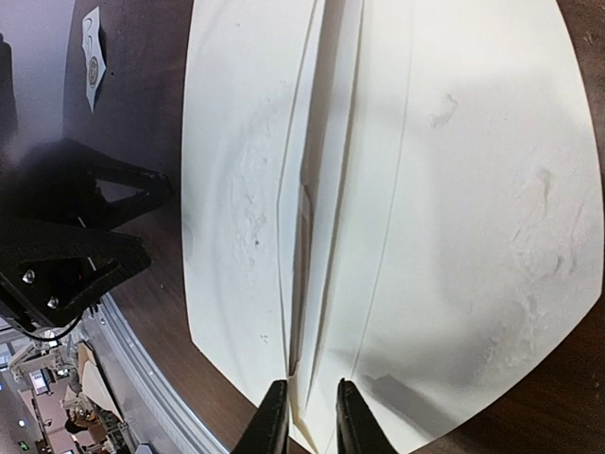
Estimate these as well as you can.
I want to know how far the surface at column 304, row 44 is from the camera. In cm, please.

8.9 centimeters

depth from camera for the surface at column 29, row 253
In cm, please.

10.0 centimeters

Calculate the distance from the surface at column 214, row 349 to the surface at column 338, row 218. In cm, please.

11.7 centimeters

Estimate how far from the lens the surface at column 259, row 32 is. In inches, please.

3.9 inches

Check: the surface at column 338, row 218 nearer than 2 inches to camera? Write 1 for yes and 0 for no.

0

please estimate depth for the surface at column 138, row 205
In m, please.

0.164 meters

